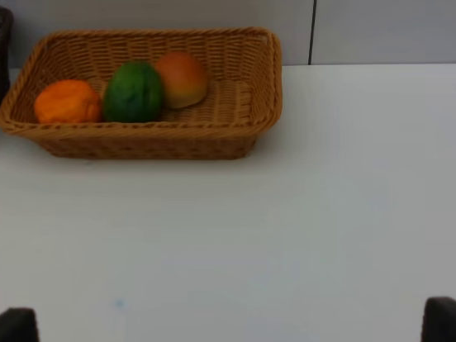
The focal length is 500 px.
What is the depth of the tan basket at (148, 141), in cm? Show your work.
Real span ≈ 28.9 cm
Edges: (7, 93), (282, 93)
Apparent span = 282 - 7 = 275 px
Depth = focal length · real span / apparent span = 500 · 28.9 / 275 = 52.5 cm
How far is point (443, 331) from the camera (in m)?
0.11
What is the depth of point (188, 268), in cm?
45.0
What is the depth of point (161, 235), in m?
0.48
